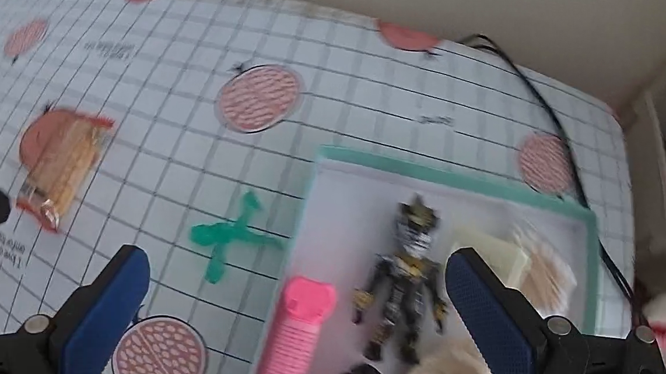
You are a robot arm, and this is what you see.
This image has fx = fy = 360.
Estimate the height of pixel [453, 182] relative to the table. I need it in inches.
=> Relative to the table, the height of pixel [453, 182] is 0.9 in.
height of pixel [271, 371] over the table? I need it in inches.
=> Relative to the table, the height of pixel [271, 371] is 1.0 in.
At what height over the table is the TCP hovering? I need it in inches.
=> The fingertips are 4.1 in off the table.
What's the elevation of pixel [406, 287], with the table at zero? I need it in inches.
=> Measured up from the table, pixel [406, 287] is at 1.2 in.
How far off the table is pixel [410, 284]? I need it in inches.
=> Measured up from the table, pixel [410, 284] is at 1.2 in.
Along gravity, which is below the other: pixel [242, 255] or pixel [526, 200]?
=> The one that's lower is pixel [242, 255].
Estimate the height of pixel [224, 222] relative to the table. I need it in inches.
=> Relative to the table, the height of pixel [224, 222] is 0.0 in.
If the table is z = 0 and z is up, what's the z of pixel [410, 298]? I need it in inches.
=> Measured up from the table, pixel [410, 298] is at 1.2 in.
